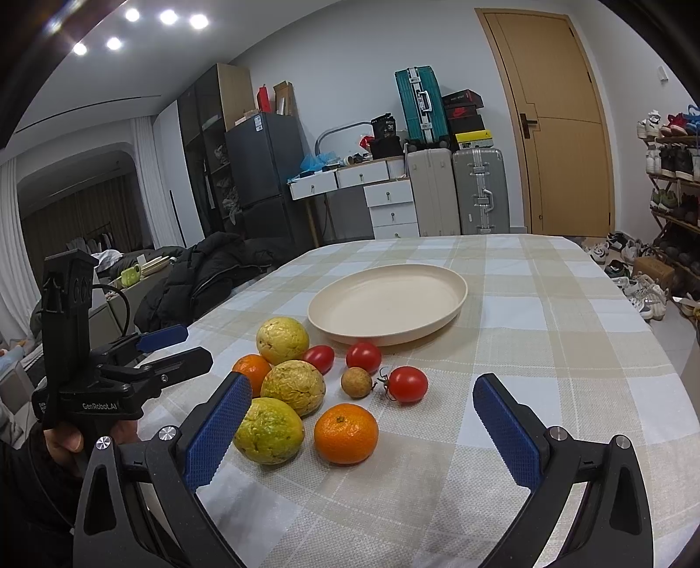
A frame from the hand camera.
Query: At which pixel can you see a small brown longan, and how far away, in cm?
Result: (x=357, y=382), 21.3 centimetres
Query: Does pixel (x=223, y=430) appear closer to the camera than pixel (x=516, y=228) in this picture? Return a boolean.
Result: true
Query: Does this frame include the cream plate? Return a boolean.
Result: true
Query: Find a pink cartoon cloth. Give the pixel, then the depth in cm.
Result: no pink cartoon cloth in this image
